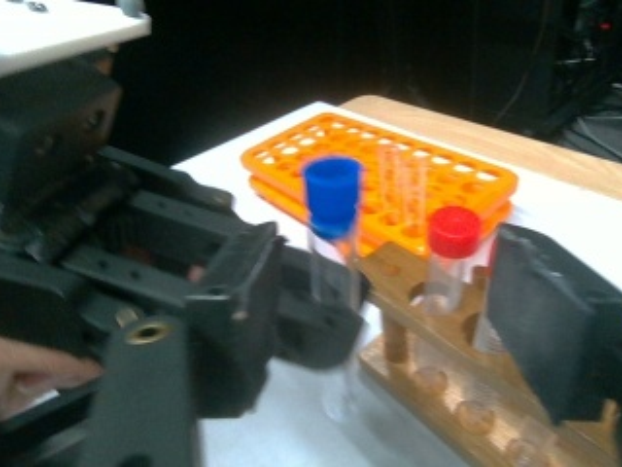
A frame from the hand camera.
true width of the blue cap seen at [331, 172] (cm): 1.4
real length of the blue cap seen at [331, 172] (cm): 2.2
